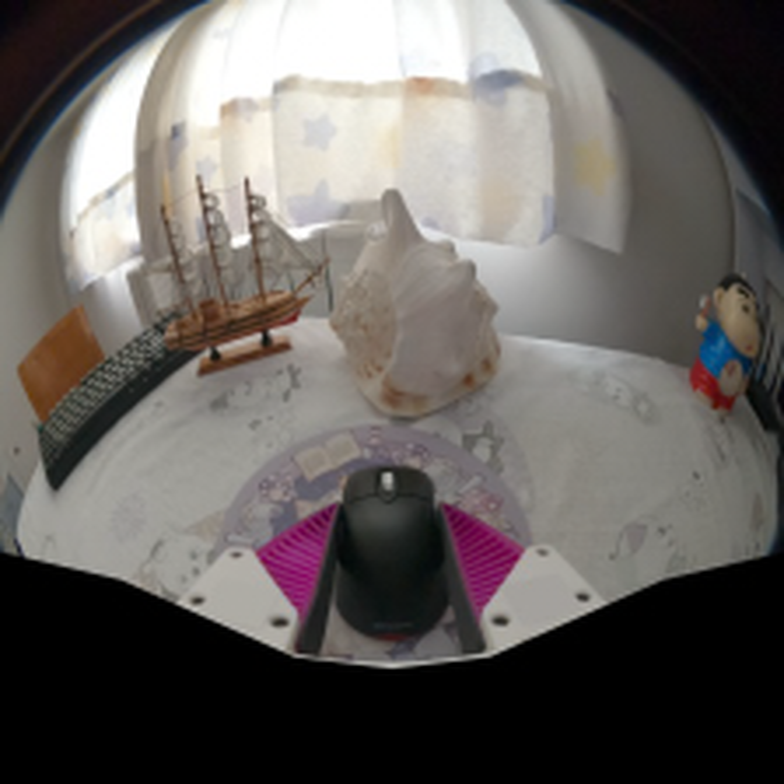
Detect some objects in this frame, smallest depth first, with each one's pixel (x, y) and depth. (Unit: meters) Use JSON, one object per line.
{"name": "round purple mouse pad", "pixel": [309, 477], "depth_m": 0.229}
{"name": "white conch shell", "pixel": [414, 320], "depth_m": 0.249}
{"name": "wooden model sailing ship", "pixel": [281, 264], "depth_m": 0.324}

